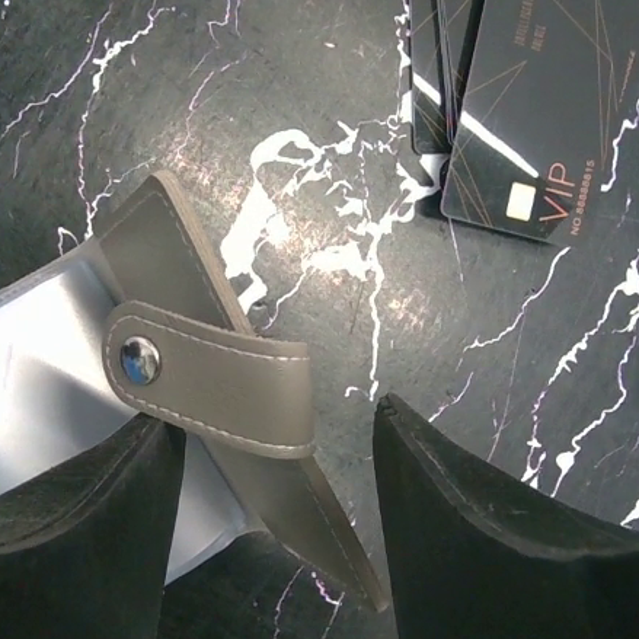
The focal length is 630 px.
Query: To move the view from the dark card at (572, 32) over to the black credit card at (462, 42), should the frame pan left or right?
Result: left
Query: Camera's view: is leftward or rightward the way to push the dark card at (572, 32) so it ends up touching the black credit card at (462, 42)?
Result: leftward
